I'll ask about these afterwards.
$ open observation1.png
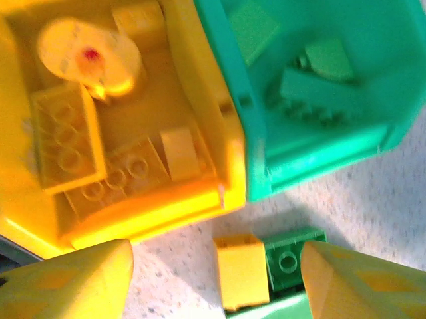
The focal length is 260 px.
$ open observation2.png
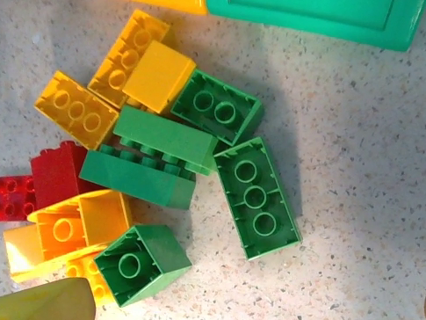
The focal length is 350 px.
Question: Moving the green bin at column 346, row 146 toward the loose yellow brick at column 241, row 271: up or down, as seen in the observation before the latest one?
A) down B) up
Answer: A)

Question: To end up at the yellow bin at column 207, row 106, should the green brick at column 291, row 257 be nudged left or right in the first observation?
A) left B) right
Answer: A)

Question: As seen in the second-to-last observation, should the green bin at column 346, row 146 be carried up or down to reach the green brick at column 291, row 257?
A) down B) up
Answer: A)

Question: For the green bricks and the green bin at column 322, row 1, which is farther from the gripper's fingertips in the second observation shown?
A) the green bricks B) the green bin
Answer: B)

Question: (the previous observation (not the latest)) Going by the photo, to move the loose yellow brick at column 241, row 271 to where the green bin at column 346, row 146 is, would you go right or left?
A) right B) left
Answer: A)

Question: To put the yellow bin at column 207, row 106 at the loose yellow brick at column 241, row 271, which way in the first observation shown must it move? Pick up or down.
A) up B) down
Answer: B)

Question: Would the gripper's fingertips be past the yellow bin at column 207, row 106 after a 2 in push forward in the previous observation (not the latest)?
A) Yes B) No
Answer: B)

